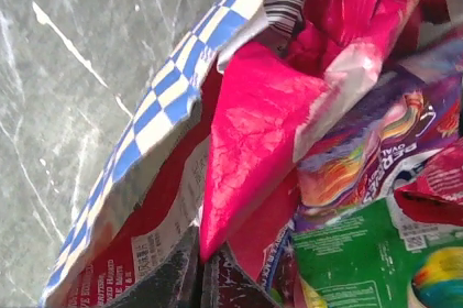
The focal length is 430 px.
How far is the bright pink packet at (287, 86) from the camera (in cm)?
10.8
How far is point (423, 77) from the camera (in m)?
0.183
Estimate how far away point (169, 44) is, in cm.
37.8
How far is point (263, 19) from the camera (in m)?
0.112
